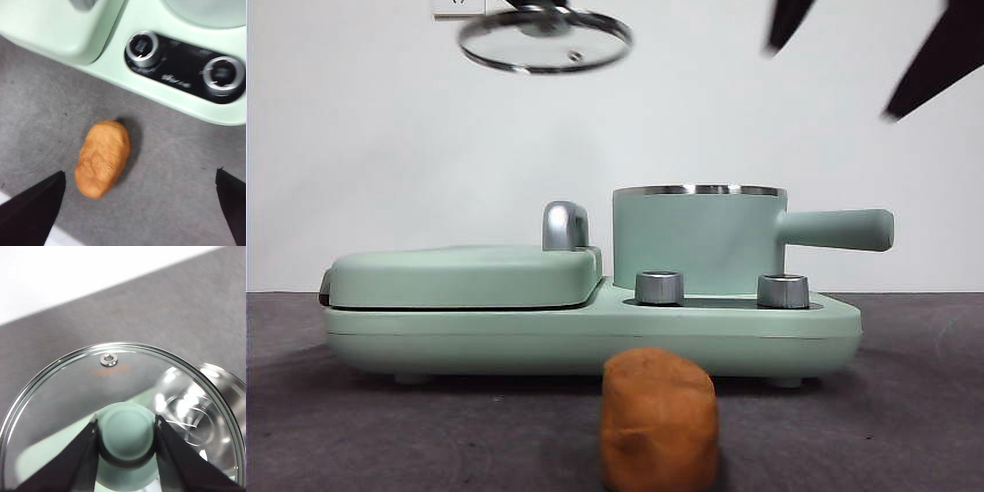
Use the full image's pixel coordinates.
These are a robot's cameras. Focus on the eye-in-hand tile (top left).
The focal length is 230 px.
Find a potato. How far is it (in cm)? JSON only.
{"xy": [103, 158], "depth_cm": 26.4}
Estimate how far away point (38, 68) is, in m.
0.36
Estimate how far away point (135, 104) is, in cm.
31.0
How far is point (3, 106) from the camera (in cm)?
36.4
